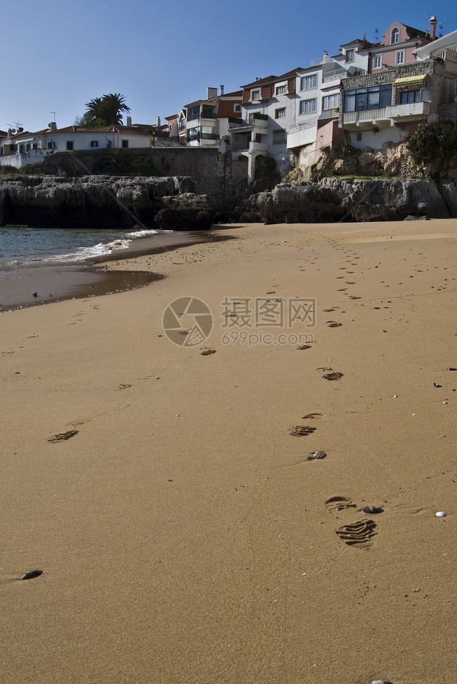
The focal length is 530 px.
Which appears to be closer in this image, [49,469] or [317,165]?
[49,469]

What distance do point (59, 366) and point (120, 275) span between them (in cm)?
908

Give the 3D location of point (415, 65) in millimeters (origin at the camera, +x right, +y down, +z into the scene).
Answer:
(12189, -18029, 33684)

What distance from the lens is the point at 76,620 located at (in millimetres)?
2384

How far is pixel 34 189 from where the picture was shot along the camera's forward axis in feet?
138

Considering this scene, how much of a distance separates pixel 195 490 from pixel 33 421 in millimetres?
1907

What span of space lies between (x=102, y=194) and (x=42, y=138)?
27.9 m

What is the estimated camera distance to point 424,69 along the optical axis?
33257 mm

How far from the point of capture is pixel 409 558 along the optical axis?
103 inches

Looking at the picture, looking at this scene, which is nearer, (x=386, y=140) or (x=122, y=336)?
(x=122, y=336)

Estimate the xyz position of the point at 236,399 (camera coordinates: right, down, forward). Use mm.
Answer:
(73, 504, 4706)

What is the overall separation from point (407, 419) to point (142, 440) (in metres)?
2.03

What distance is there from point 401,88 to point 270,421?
120 ft

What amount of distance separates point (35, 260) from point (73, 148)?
46.1 meters

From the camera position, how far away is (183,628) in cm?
230

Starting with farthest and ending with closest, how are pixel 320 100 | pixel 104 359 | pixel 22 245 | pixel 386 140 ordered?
1. pixel 320 100
2. pixel 386 140
3. pixel 22 245
4. pixel 104 359

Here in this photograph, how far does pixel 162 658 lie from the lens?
85.0 inches

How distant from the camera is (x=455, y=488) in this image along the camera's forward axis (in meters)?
3.14

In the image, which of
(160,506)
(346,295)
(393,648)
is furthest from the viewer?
(346,295)

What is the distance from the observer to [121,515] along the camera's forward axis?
3150 mm

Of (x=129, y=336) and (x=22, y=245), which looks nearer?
(x=129, y=336)

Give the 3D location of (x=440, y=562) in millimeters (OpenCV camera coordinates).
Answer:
(1012, 1053, 2560)

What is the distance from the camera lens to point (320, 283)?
32.0 ft
